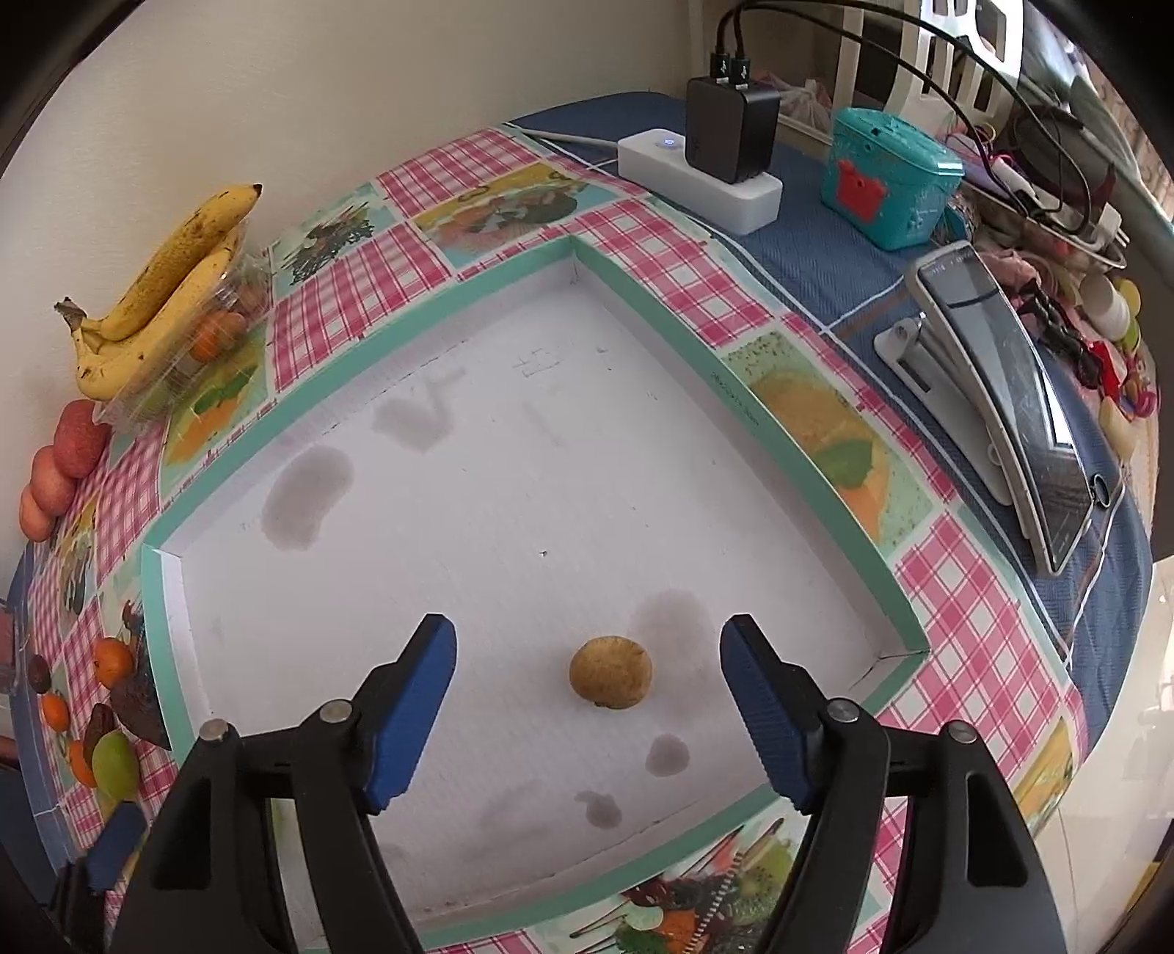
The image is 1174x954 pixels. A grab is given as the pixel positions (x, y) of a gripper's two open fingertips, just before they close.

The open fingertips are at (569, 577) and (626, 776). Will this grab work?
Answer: Yes

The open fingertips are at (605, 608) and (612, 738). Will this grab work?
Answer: Yes

